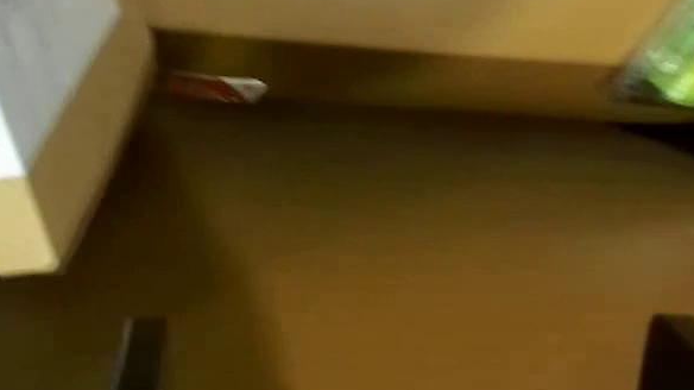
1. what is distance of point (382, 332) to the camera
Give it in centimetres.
39.4cm.
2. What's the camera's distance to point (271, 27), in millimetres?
471mm.
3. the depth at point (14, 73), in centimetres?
30.6cm.
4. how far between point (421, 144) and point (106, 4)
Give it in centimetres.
19.9cm.
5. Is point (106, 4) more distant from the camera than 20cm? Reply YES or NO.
YES.
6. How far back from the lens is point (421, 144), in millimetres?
510mm.
